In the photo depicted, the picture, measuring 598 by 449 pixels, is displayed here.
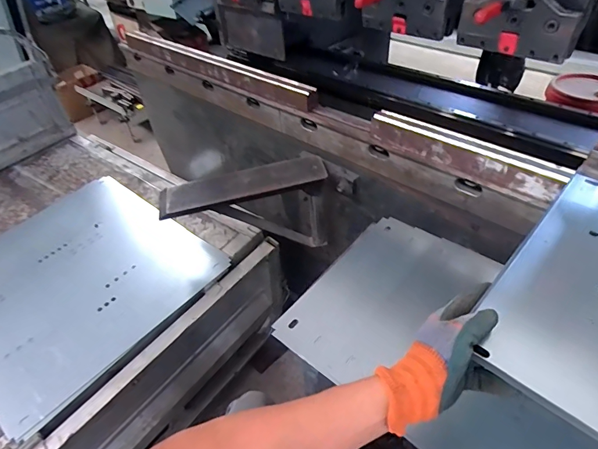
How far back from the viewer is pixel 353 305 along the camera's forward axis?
0.644 metres

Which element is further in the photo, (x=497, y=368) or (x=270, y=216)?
(x=270, y=216)

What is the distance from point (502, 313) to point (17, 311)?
97.7 centimetres

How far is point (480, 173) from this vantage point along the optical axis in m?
0.717

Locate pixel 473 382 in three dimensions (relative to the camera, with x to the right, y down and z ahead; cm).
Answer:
(18.6, 16.9, 43.2)

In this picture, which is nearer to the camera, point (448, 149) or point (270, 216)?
point (448, 149)

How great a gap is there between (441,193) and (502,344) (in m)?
0.438

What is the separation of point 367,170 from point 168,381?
68.2 cm

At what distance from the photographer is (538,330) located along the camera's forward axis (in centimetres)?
43.3

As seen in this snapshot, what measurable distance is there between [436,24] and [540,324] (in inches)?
18.19

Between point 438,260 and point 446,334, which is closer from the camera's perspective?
point 446,334

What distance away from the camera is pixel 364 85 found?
1.092m

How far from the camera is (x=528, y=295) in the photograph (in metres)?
0.461

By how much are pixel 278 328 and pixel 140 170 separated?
84.2 centimetres

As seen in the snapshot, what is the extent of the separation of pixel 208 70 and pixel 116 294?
0.645m

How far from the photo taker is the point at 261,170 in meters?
0.952

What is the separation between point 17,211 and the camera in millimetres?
1120

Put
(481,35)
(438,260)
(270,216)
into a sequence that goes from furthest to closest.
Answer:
(270,216) > (438,260) > (481,35)

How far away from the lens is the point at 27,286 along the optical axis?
0.937m

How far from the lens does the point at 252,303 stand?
111.2 centimetres

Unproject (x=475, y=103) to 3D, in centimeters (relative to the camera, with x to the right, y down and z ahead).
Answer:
(43.6, -29.9, 100.4)

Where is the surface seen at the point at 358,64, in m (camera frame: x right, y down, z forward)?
(0.174, -0.471, 1.189)

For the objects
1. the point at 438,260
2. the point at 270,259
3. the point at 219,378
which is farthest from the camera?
the point at 219,378
